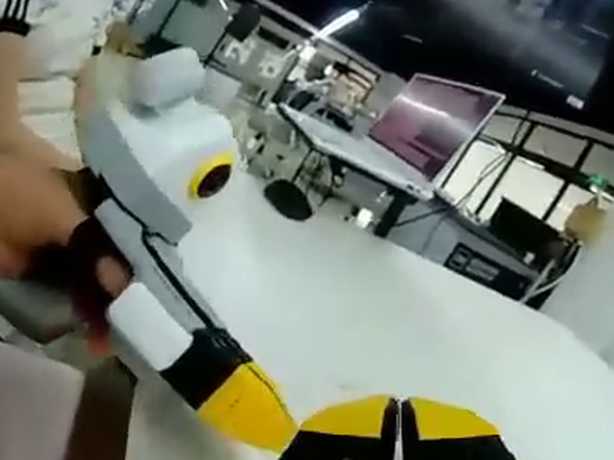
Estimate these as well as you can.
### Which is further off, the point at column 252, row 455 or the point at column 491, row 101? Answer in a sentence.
Looking at the point at column 252, row 455 and the point at column 491, row 101, the one further back is the point at column 491, row 101.

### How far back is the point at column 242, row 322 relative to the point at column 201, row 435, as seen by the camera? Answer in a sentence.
The additional distance from the camera to the point at column 242, row 322, beyond the point at column 201, row 435, is 9 centimeters.

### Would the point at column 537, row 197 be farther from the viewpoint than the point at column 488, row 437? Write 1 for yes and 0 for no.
1

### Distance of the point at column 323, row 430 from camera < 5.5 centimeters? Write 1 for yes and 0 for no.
0

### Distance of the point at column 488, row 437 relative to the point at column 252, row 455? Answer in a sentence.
The straight-line distance between the point at column 252, row 455 and the point at column 488, row 437 is 12 centimeters.

